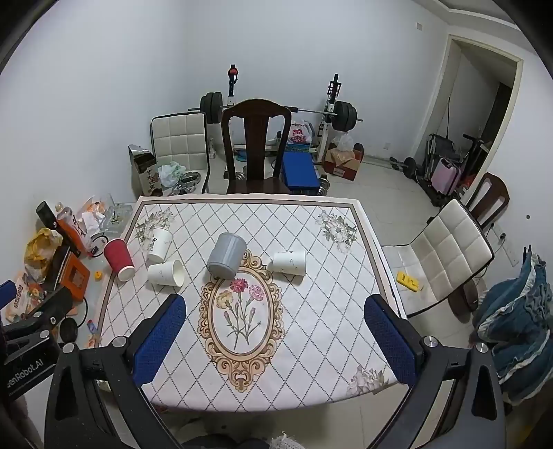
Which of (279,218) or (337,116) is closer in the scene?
(279,218)

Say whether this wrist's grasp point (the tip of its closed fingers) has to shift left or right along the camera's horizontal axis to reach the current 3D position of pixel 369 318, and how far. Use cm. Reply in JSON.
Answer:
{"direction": "right", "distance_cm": 5.3}

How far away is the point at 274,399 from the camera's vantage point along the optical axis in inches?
15.02

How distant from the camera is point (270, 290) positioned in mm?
570

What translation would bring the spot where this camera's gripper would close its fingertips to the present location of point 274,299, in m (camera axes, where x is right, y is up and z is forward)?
(0.001, -0.137, 0.425)

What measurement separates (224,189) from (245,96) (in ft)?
3.512

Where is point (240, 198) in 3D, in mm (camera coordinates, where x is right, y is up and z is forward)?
(-129, 139, 800)

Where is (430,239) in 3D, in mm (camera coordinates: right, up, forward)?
(890, -27, 971)

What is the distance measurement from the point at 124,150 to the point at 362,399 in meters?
1.996

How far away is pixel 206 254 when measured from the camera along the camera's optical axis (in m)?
0.626

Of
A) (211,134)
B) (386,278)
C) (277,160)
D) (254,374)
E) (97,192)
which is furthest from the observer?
(211,134)

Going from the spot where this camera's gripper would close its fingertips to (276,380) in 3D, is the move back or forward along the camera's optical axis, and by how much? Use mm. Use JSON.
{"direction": "forward", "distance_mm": 285}

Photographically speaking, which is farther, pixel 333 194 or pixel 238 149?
pixel 238 149

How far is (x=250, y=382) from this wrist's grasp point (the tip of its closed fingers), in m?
0.415

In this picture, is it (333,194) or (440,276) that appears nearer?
(440,276)

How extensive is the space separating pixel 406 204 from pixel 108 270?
2.731m

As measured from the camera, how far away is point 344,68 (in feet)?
5.564

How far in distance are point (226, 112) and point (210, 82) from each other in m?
1.145

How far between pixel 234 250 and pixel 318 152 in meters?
2.098

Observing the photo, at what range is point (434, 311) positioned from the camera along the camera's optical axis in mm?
1231

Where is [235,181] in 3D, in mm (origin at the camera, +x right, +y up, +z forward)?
(-269, 372, 1448)

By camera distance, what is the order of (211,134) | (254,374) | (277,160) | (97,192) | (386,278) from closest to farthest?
(254,374) < (386,278) < (97,192) < (277,160) < (211,134)

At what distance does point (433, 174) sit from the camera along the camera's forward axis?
7.566ft

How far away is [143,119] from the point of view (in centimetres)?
107.3

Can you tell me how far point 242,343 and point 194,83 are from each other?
2.365m

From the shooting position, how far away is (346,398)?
1.274ft

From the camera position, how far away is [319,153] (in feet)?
7.526
